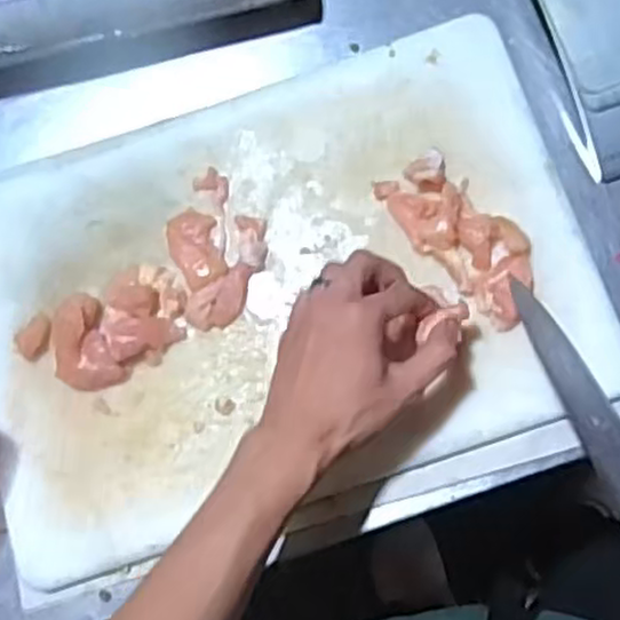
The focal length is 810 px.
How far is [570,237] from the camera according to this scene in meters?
0.558

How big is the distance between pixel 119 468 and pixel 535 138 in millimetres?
375

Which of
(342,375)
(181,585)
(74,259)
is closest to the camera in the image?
(181,585)

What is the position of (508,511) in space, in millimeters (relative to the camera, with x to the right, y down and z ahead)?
(309, 314, 1253)

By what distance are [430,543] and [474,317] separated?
33.29 inches

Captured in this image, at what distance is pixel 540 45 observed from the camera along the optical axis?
1.981 feet

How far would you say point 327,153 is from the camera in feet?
1.957

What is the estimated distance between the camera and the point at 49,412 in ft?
1.945

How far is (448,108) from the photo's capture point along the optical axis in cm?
58.5

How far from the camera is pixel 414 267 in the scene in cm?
57.1

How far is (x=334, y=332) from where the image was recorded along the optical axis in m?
0.482

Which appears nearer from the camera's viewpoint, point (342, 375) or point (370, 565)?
point (342, 375)

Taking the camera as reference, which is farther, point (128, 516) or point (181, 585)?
point (128, 516)

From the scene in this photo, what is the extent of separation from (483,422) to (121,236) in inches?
11.58

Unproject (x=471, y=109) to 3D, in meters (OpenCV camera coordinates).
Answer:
(0.118, -0.146, 0.583)

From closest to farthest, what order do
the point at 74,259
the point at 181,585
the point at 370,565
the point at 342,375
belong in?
1. the point at 181,585
2. the point at 342,375
3. the point at 74,259
4. the point at 370,565

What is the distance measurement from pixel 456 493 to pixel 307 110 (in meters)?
0.299

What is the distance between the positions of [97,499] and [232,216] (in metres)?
0.221

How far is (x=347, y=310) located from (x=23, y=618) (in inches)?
12.70

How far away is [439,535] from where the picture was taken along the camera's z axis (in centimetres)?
130.7

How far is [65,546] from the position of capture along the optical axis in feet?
1.881

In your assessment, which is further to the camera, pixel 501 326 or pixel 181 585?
pixel 501 326

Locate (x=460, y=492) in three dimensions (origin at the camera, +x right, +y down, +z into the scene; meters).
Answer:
(0.105, 0.127, 0.560)
